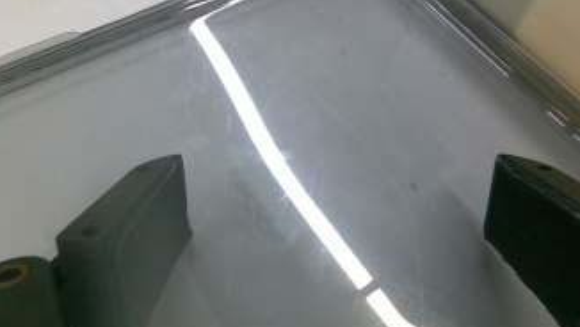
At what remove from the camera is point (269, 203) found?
0.360ft

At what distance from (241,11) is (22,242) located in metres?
0.10

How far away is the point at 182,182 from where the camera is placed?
86 millimetres

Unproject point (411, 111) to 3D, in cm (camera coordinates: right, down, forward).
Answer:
(3.9, -1.7, 12.3)

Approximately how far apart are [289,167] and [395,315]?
49 millimetres

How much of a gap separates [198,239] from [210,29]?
78 mm

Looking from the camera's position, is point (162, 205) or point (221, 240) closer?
point (162, 205)

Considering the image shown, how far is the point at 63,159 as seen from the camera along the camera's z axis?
0.383ft

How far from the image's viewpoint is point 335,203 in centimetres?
10.9

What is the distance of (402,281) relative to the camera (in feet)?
0.33

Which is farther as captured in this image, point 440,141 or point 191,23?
point 191,23

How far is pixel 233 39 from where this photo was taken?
13.8cm

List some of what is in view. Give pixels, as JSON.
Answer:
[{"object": "clear tray", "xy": [353, 75]}]

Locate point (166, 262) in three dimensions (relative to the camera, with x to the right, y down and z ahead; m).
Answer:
(-0.025, 0.020, 0.078)

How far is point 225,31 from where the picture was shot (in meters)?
0.14

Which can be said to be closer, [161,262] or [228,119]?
[161,262]

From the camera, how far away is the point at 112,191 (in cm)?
7.1

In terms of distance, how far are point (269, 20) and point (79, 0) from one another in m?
0.08
